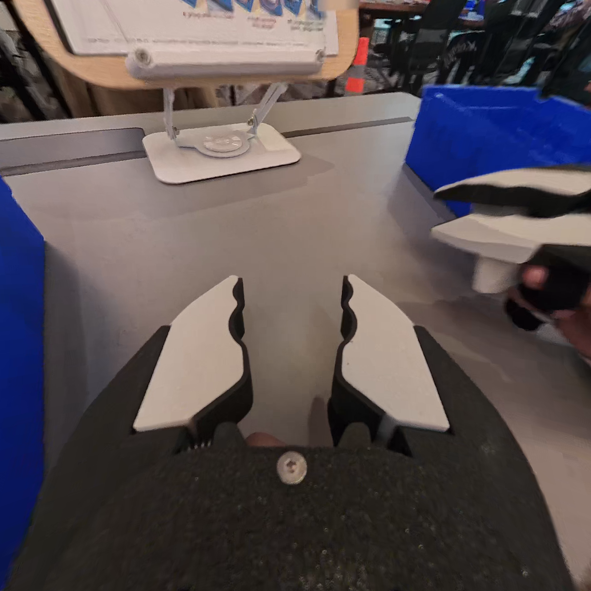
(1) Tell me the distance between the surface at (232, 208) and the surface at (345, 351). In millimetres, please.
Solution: Roughly 292 mm.
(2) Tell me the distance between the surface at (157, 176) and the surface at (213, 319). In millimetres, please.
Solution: Roughly 343 mm.
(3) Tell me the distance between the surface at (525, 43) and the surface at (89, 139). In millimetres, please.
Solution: Roughly 3919 mm.
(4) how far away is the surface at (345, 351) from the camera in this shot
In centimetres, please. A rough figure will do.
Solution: Roughly 8 cm.
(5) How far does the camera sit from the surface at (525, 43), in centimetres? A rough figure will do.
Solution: Roughly 240 cm.
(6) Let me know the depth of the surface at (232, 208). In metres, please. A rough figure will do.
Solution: Roughly 0.32 m.
